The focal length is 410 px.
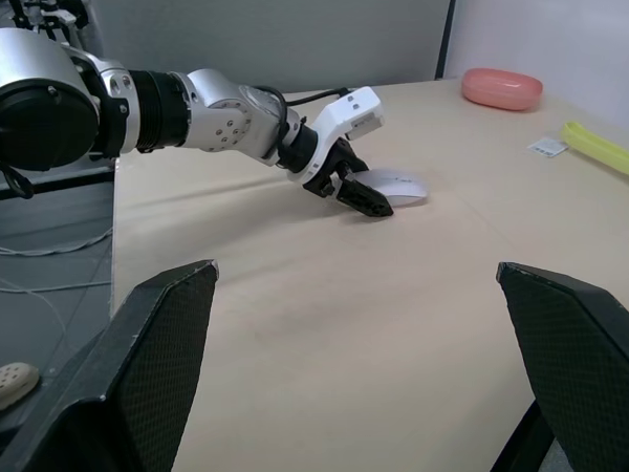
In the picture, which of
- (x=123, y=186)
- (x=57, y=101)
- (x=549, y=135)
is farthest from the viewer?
(x=549, y=135)

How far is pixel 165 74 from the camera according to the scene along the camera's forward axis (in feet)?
1.02

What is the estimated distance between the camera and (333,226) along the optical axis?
42.0 centimetres

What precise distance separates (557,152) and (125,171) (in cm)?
58.4

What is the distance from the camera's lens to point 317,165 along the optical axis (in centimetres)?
39.9

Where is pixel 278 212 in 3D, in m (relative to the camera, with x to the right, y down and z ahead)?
(-0.039, -0.024, 0.434)

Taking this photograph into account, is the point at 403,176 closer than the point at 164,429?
No

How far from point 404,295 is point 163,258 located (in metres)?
0.22

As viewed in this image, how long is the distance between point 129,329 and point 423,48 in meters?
0.94

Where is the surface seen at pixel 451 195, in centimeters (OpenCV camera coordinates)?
(15.9, -4.7, 47.8)

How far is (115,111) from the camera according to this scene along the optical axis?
0.28m

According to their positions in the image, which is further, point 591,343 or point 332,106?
point 332,106

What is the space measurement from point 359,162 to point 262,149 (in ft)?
0.36

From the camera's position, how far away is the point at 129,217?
16.52 inches

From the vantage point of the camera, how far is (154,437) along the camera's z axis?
6.6 centimetres

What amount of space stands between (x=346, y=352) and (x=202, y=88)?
0.23 meters

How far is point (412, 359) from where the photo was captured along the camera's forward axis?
297mm

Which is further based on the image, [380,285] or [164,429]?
[380,285]

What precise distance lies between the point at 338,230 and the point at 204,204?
0.479 feet

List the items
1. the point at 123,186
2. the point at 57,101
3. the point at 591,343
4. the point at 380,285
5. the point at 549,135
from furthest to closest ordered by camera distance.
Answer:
the point at 549,135 > the point at 123,186 > the point at 380,285 > the point at 57,101 > the point at 591,343

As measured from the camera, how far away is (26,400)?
1000 millimetres

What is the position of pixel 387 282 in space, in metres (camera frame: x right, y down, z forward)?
(0.063, 0.041, 0.360)

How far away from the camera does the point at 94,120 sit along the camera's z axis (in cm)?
25.6
